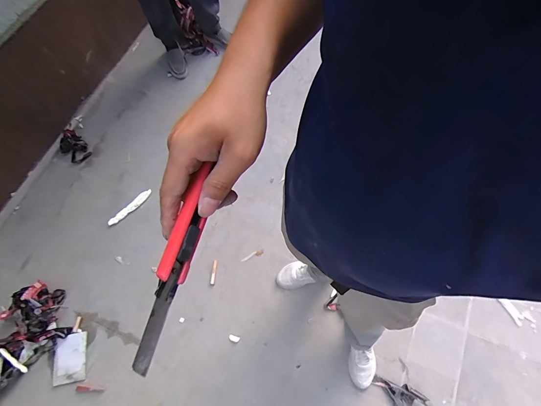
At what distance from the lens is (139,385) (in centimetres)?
120.0

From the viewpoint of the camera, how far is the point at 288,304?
4.275ft

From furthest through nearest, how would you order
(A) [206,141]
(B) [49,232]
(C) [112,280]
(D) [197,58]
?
1. (D) [197,58]
2. (B) [49,232]
3. (C) [112,280]
4. (A) [206,141]

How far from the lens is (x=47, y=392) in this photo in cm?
121.8

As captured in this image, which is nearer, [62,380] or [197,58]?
[62,380]

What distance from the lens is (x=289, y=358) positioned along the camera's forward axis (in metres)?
1.234

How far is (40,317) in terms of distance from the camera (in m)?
1.247

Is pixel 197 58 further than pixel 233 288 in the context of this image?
Yes

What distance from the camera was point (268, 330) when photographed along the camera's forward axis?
1.276 meters

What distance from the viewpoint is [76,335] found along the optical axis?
51.09 inches

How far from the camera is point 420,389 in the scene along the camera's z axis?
3.829 ft

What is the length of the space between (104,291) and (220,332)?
588 mm

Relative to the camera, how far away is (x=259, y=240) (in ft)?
4.579

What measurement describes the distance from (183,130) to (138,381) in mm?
1325

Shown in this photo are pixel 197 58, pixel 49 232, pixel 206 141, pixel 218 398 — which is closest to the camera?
pixel 206 141

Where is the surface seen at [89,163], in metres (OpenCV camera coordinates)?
(-1.013, -0.220, 1.658)

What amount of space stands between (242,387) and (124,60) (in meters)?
1.903

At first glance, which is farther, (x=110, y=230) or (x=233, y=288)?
(x=110, y=230)

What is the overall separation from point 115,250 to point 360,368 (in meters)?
1.219

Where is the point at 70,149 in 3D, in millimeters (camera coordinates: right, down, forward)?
(-1107, -294, 1643)

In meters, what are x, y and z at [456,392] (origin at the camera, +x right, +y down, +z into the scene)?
(0.727, 0.741, 1.159)

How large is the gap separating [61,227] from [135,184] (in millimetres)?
471

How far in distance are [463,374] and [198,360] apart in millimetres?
1060
